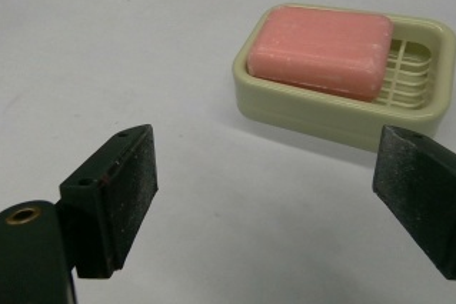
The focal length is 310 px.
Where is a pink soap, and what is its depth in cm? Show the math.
Pixel: (320, 49)
Endpoints: (258, 35), (385, 60)
Size in the image = √((385 - 258)² + (60 - 35)²) = 129 px
Physical size ≈ 7.2 cm
Depth = focal length × physical size / size in the image = 310 × 7.2 / 129 = 17.3 cm
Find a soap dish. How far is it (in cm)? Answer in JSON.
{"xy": [343, 120], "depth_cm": 17.1}
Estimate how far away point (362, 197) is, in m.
0.166
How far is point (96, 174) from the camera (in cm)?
6.8
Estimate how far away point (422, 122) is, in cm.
15.3
